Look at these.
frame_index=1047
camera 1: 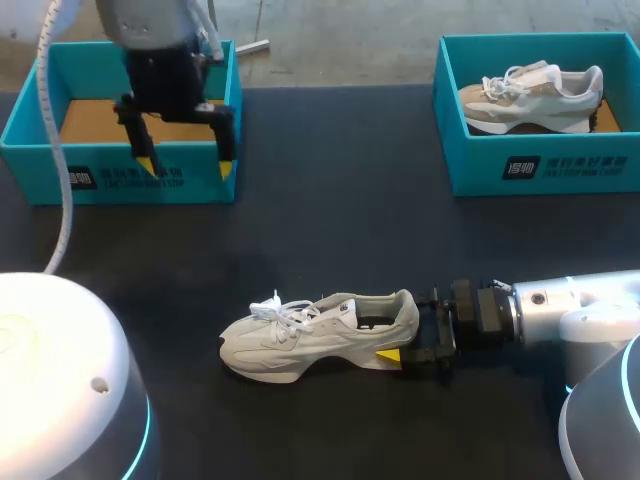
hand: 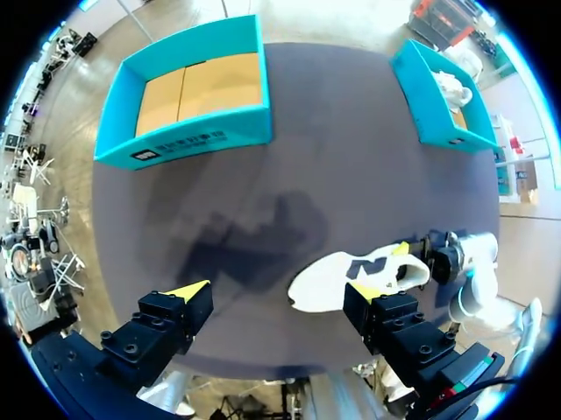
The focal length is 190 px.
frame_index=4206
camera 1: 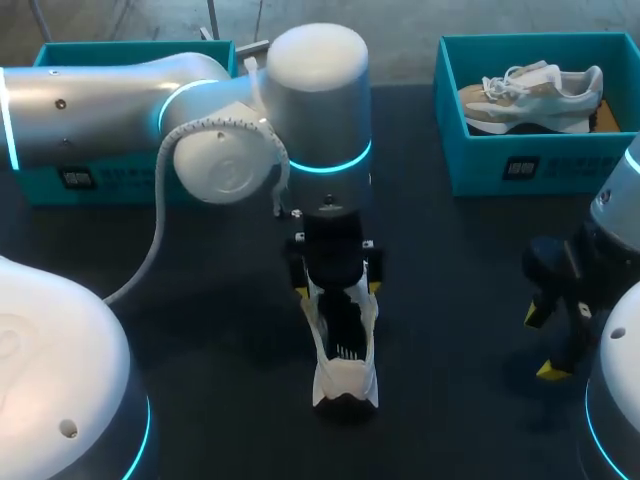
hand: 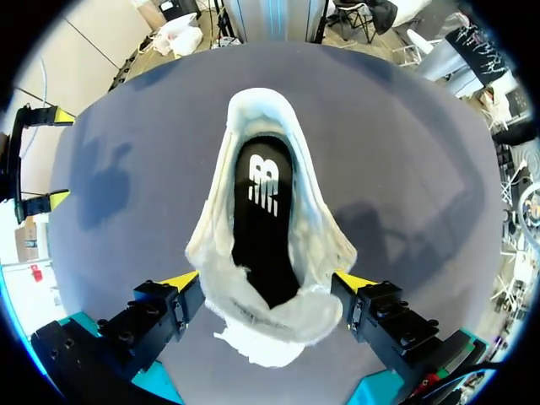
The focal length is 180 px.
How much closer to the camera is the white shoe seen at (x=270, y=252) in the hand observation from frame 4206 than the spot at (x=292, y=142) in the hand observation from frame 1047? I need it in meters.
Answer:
0.190 m
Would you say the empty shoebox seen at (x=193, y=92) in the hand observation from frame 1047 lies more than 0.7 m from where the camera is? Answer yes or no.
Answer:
no
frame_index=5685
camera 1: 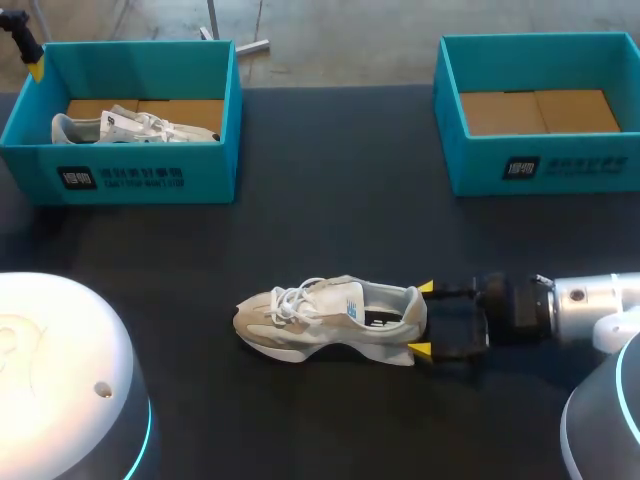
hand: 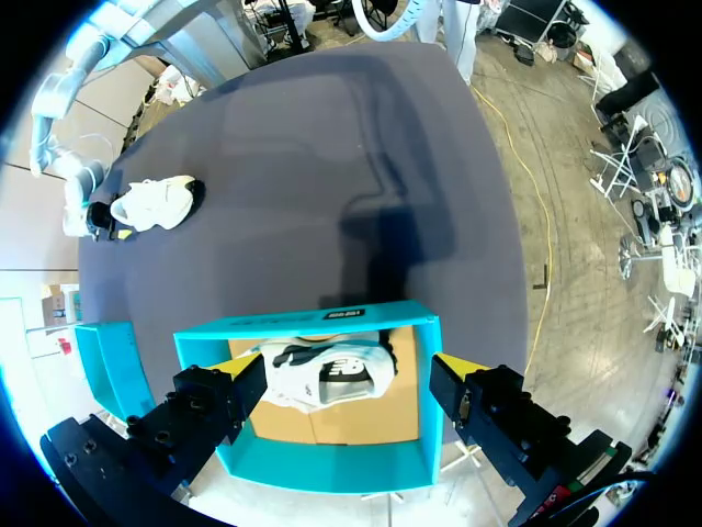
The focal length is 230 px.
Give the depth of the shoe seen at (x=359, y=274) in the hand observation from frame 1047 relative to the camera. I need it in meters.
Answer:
0.306 m
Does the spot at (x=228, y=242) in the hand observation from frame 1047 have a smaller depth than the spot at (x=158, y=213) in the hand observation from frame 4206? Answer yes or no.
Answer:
no
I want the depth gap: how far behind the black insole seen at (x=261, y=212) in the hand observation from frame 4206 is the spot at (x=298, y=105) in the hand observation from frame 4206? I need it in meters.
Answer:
0.043 m
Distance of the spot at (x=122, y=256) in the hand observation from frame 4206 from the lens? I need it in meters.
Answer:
0.225 m
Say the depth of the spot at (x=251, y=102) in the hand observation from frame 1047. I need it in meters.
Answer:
0.357 m
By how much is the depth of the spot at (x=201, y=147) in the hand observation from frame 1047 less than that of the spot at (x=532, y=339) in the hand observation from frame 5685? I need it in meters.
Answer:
0.730 m
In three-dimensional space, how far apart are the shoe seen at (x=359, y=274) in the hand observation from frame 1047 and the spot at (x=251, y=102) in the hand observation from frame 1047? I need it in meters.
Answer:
0.420 m
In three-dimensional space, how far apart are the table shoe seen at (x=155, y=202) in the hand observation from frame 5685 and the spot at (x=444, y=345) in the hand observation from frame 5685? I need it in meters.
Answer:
0.653 m
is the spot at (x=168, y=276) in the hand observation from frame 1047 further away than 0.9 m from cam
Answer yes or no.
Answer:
no
